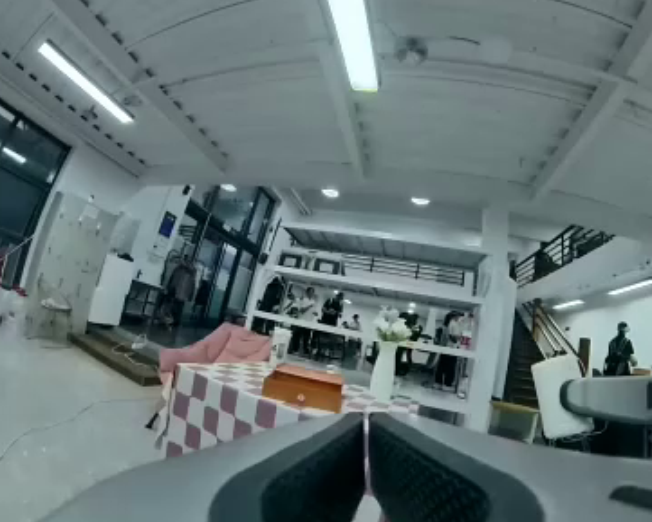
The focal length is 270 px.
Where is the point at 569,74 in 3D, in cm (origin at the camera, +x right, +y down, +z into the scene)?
(160.7, -134.2, 124.1)

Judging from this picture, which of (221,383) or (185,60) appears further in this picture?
(185,60)

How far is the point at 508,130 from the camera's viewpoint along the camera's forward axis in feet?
6.478

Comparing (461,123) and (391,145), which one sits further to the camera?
(391,145)

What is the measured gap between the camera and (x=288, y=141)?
305.2cm

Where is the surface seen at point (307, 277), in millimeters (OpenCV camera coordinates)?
(-161, 142, 2396)

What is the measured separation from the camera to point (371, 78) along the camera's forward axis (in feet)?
5.170

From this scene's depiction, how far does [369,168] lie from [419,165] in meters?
0.596

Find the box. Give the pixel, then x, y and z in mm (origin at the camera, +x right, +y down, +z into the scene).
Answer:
(304, 391), at (-71, 384, 757)

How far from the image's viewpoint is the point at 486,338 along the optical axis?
2042mm

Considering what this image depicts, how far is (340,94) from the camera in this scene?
6.493 feet

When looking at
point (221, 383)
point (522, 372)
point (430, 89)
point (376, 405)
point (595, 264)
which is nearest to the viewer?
point (221, 383)

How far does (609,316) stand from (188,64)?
7744 millimetres

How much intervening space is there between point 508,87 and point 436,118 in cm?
67.8

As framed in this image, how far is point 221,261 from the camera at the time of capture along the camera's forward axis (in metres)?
6.777

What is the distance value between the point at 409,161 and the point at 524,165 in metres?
1.227

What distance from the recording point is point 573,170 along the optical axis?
2.006 m

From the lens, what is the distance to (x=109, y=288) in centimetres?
365.0
